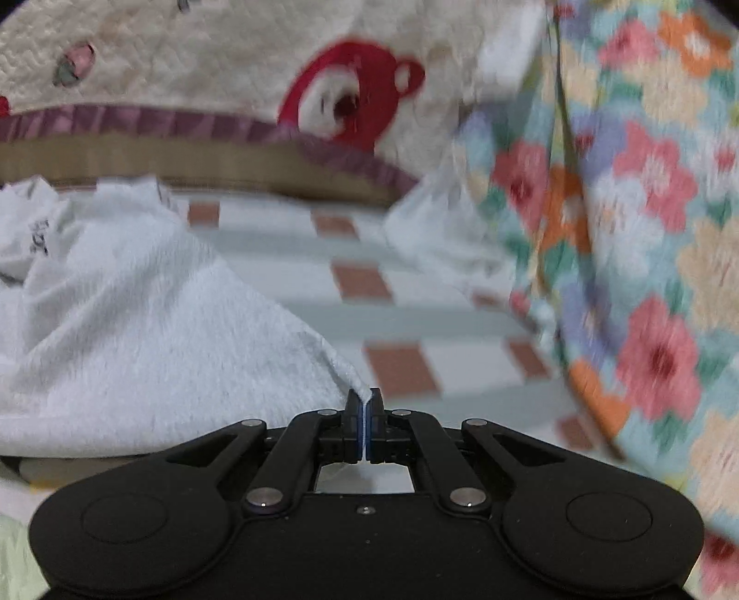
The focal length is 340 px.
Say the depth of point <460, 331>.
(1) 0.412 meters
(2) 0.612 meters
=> 1
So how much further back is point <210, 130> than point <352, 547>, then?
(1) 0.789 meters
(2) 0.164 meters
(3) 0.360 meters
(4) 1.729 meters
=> 3
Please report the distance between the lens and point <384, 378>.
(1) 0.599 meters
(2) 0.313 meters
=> 2
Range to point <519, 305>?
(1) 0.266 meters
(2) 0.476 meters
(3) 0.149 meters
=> 2
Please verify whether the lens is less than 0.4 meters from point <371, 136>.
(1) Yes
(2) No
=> 2
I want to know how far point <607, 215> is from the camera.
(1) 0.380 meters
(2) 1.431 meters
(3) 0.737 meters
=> 1
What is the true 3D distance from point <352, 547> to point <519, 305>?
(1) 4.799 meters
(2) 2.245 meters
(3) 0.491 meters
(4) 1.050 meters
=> 3
